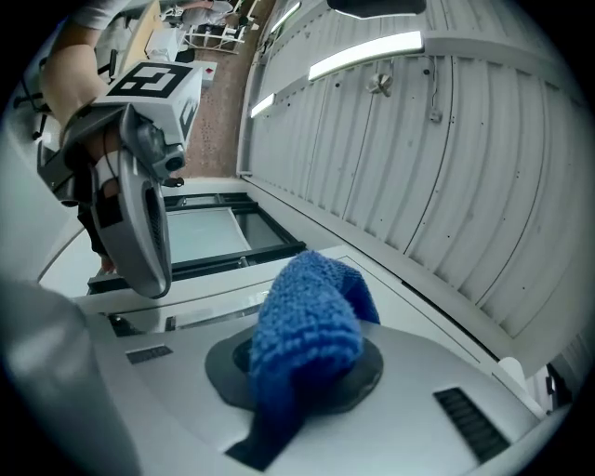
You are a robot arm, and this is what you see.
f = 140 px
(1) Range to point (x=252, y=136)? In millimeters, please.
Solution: 3528 millimeters
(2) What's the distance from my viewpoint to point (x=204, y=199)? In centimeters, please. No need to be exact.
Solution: 281 centimeters
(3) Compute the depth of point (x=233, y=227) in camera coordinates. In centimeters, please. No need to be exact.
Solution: 190 centimeters
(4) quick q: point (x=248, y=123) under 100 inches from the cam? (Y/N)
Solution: N
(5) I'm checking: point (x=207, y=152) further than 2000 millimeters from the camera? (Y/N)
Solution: Y
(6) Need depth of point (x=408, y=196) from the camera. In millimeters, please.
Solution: 940 millimeters
